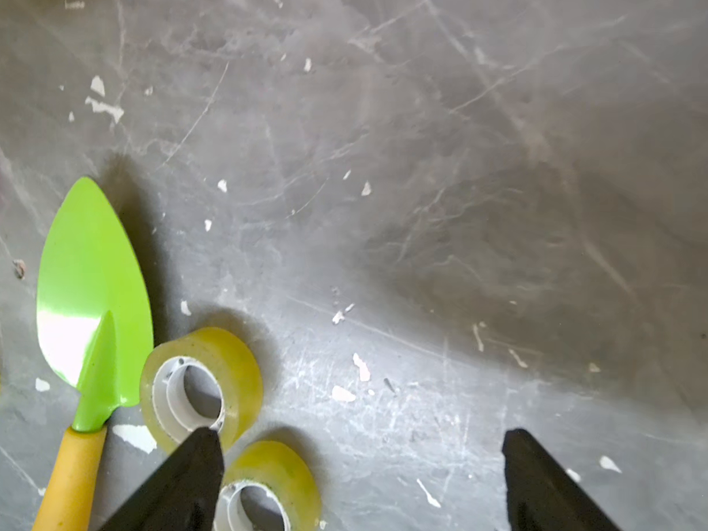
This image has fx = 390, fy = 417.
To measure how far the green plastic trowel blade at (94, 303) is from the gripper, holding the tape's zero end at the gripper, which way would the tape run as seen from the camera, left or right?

Left.

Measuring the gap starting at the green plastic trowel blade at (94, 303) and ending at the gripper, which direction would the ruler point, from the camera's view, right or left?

Right.

